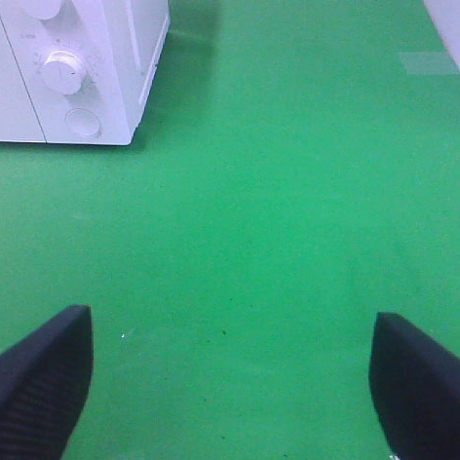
(1) sideways + vertical offset from gripper axis to the knob at pixel 64,72
Use millimeters. No need to be exact.
Solution: Left by 148 millimetres, up by 35 millimetres.
(2) As seen by the hand camera, should the hand move up or down to line up on the microwave at pixel 20,70?
Solution: Up.
(3) I want to know the distance between the gripper fingertips and the round button at pixel 82,121. Use millimeters. No need to be exact.
Solution: Around 430 millimetres.
